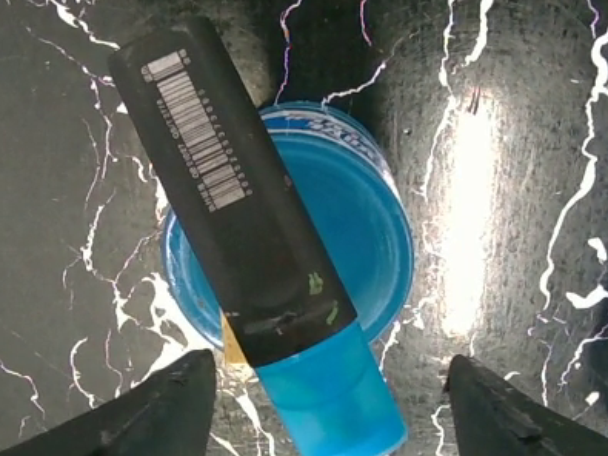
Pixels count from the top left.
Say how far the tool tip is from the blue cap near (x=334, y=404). Around 1.2 cm, I'd say.
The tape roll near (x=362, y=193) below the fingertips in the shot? No.
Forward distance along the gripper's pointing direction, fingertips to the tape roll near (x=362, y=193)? 3.1 cm ahead.
